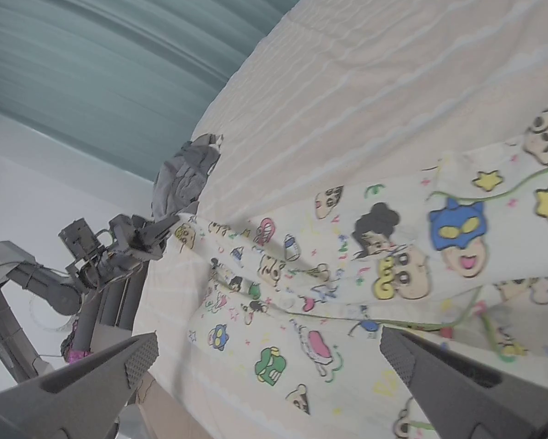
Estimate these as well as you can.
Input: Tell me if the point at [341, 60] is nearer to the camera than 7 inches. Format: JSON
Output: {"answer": false}
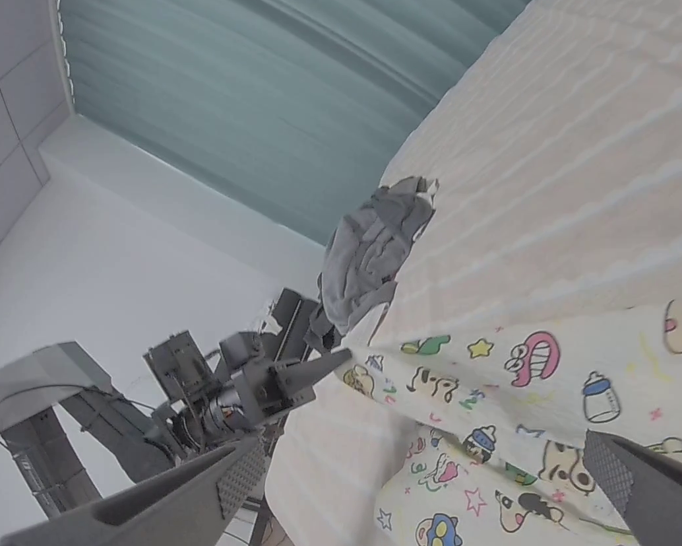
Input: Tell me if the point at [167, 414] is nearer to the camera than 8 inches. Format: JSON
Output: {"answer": false}
